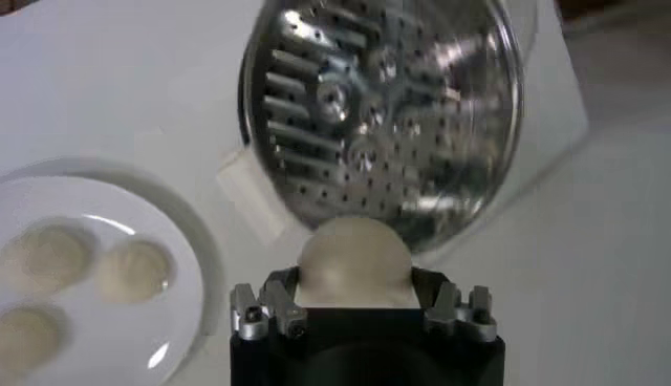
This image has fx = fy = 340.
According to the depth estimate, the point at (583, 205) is 64.6 cm from the camera.
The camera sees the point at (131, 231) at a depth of 44.0 cm.
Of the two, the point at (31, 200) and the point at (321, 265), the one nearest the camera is the point at (321, 265).
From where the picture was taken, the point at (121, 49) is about 42.1 cm away.
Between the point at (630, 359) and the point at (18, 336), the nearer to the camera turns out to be the point at (18, 336).
